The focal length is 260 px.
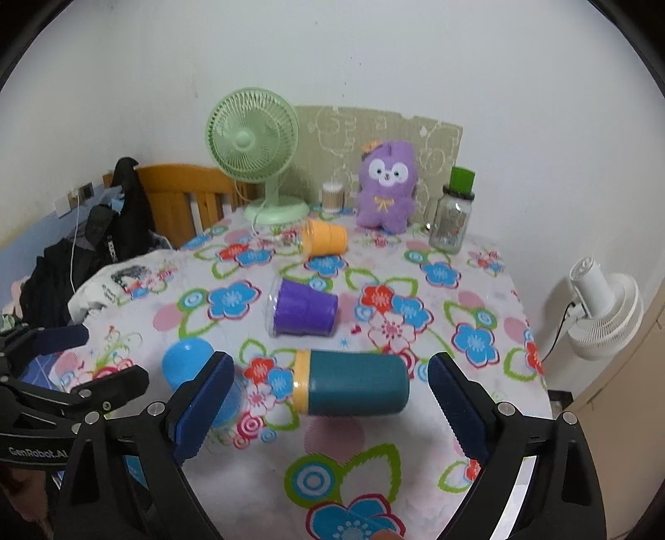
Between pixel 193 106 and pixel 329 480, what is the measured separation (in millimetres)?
989

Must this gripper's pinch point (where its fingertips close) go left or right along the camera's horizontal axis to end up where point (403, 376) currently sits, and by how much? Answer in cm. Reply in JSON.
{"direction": "right", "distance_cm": 6.7}

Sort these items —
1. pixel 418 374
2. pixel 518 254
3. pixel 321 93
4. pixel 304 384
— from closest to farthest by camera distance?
pixel 304 384 < pixel 418 374 < pixel 321 93 < pixel 518 254

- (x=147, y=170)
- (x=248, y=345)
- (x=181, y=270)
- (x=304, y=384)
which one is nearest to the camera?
(x=304, y=384)

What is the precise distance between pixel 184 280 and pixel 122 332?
0.153m

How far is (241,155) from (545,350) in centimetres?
119.3

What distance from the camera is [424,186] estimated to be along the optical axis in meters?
0.593

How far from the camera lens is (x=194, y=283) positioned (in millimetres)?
401

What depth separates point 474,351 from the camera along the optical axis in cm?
30.8

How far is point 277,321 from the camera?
11.32 inches

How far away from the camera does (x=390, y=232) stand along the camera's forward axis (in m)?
0.582

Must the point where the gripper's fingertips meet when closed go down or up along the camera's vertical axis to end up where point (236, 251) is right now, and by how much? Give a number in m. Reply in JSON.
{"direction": "up", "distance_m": 0.104}

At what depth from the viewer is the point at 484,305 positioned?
387mm

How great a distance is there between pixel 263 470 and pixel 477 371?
277 mm

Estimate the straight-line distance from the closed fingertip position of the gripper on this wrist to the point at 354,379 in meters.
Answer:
0.102

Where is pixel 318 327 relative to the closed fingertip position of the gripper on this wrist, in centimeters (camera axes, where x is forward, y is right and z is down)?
(17.2, -1.5, 1.5)

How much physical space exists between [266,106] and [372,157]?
0.883 ft

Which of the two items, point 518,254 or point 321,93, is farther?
point 518,254

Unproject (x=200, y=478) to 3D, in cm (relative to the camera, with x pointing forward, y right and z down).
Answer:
(16.5, -12.3, 18.3)

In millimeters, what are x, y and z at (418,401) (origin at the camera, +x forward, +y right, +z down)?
(252, 98, 130)

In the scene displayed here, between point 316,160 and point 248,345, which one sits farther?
point 316,160

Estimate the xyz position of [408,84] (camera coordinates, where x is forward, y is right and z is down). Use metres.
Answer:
(0.452, 0.187, -0.479)

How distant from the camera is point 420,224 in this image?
645 mm

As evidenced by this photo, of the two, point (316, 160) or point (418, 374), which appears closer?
point (418, 374)

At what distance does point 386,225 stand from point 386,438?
0.464 meters

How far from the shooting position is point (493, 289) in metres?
0.427

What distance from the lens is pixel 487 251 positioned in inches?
21.72
